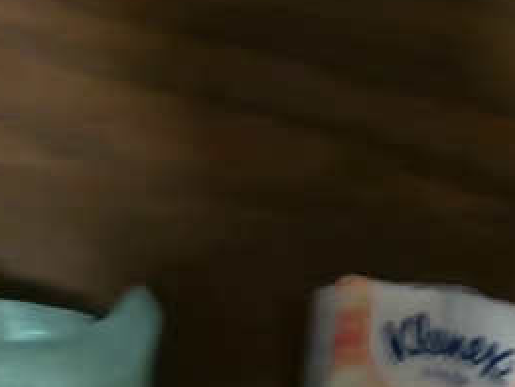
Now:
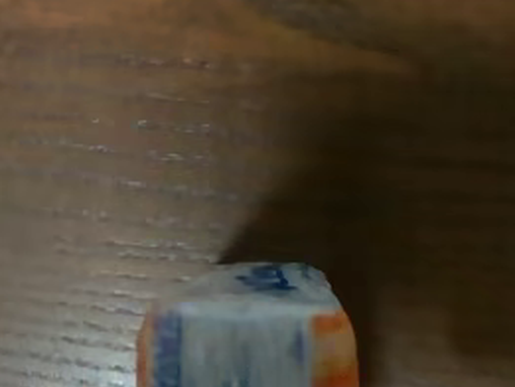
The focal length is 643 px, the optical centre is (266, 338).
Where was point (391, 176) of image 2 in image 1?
[507, 285]
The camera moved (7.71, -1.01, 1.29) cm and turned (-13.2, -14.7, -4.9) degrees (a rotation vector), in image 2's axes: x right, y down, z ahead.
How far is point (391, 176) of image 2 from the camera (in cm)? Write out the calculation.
In image 1: (507, 285)
Lens distortion: small
Without the rotation = (507, 285) rotated by (13.2, 14.7, 4.9) degrees = (751, 143)
Shift in x = 751 - 391 = 360 px
Pixels from centre = 751 - 266 = 485 px
Depth = (focal length × move right - pixels from centre × move ahead) / shift = (643 × 7.71 - 485 × 1.29) / 360 = (4957.53 - 625.65) / 360 = 4331.88 / 360 = 12.0 cm
